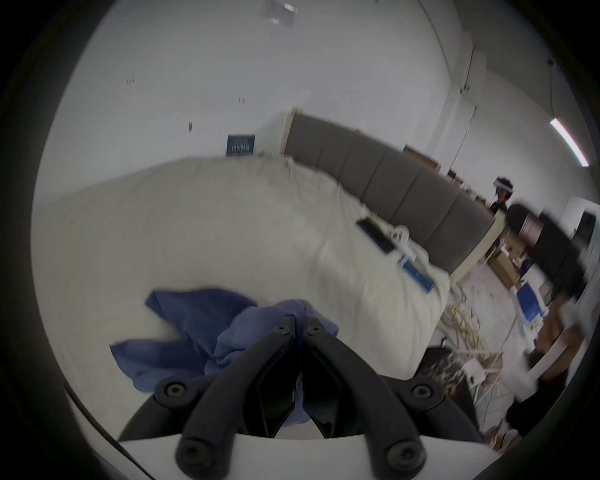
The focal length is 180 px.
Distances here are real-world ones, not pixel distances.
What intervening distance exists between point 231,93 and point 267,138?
0.386 meters

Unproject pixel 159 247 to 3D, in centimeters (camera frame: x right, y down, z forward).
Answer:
(-32.7, 1.6, 32.8)

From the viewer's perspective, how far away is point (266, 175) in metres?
0.724

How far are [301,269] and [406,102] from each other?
259.1cm

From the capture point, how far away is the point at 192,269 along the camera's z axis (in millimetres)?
322

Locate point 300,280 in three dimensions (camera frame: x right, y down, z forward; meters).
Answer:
(-0.001, 0.088, 0.384)

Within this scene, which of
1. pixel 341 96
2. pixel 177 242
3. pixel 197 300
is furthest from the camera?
pixel 341 96

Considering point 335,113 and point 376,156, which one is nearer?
point 376,156

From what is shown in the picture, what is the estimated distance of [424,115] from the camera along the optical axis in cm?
202.2

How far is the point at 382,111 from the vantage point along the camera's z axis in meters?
1.467

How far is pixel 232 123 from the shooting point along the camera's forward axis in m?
0.806

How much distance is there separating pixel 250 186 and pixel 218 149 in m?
0.482

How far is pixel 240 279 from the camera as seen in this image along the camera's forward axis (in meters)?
0.342

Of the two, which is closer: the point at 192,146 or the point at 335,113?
the point at 192,146

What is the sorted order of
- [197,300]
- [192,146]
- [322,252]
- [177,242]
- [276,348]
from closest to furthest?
[276,348] → [197,300] → [177,242] → [322,252] → [192,146]

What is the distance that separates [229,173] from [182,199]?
0.270 metres

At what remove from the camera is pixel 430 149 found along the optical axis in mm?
2956

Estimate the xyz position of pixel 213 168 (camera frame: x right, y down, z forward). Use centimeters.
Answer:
(-39.3, -32.7, 69.7)

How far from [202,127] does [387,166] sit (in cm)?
91.0

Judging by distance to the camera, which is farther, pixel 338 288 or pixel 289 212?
pixel 289 212

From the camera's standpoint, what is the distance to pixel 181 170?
2.044ft

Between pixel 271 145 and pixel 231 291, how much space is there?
1.057 m

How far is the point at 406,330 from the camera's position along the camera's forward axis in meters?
0.346
